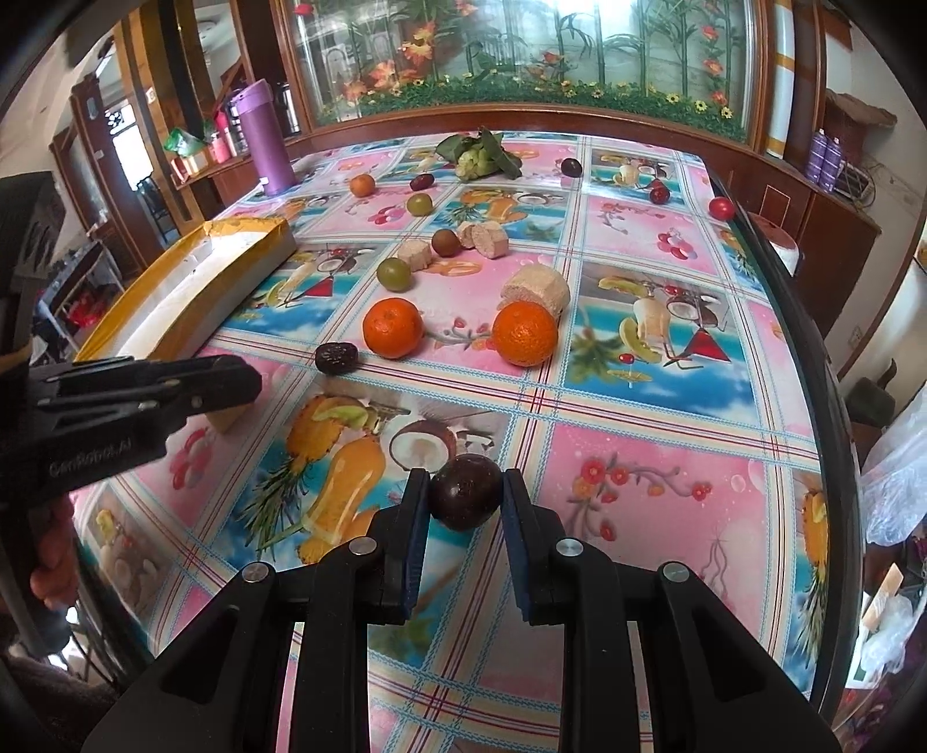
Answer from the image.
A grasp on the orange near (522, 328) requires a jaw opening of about 0.034 metres.
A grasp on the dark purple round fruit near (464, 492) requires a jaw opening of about 0.026 metres.
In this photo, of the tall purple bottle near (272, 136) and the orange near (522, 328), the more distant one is the tall purple bottle.
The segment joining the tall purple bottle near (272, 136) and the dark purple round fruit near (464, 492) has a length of 0.638 metres.
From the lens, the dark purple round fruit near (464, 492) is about 0.106 metres away.
